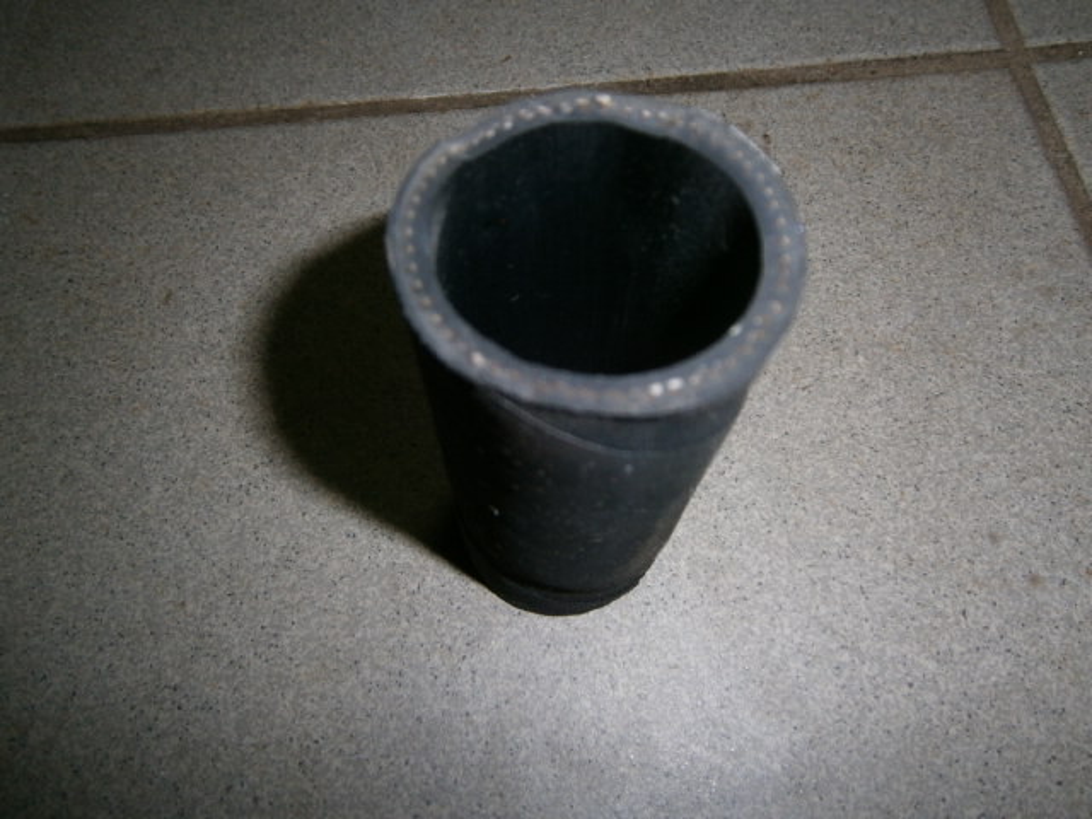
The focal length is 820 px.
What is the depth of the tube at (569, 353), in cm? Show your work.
Edges: (583, 92), (583, 613)
Real size ≈ 7.9 cm
Size in the image = 613 - 92 = 521 px
Depth = focal length * real size / size in the image = 820 * 7.9 / 521 = 12.4 cm
